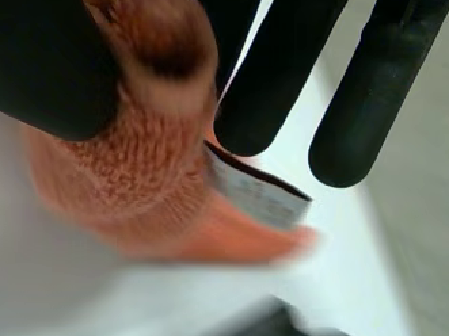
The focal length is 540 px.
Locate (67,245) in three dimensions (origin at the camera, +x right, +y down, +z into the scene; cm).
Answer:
(-8.6, 4.3, 28.7)

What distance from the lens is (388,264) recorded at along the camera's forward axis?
65.3cm

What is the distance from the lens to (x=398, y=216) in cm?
64.6

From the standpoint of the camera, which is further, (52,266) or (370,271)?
(370,271)

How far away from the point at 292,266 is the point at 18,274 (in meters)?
0.267

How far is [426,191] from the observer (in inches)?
24.68

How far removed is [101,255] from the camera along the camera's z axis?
0.999 feet

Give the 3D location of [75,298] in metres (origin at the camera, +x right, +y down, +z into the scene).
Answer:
(-0.080, 0.070, 0.280)

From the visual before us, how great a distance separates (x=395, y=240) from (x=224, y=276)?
0.330 metres

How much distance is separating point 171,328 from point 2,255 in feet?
0.396

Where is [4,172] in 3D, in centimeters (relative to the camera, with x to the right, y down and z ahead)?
(-11.5, 0.2, 27.2)

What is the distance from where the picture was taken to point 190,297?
35.2 cm

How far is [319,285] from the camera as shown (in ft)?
1.637

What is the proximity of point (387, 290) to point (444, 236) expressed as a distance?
0.087 m

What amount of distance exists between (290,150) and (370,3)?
235 millimetres

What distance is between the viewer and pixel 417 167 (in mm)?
631

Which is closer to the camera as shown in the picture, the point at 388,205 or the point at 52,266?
the point at 52,266

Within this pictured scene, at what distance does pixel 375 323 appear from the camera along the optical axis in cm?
56.6

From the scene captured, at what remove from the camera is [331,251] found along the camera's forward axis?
0.541 metres
